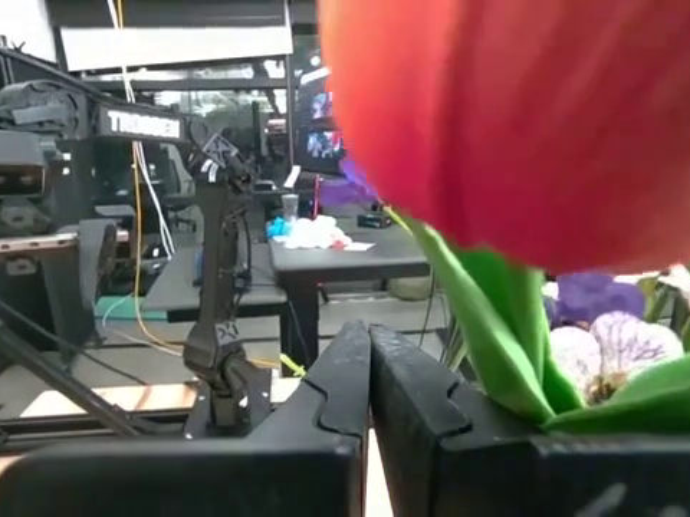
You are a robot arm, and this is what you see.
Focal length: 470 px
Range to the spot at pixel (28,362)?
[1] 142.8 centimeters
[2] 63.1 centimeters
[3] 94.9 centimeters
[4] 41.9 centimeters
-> [2] 63.1 centimeters
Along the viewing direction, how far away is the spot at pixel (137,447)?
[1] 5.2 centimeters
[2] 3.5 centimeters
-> [2] 3.5 centimeters
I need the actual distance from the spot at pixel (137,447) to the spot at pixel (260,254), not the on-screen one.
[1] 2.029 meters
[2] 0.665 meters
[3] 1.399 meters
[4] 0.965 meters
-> [3] 1.399 meters
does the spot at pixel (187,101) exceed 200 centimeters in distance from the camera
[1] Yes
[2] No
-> [1] Yes
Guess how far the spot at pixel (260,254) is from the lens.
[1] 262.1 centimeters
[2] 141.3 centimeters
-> [2] 141.3 centimeters
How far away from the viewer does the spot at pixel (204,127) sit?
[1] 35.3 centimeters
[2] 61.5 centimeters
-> [2] 61.5 centimeters
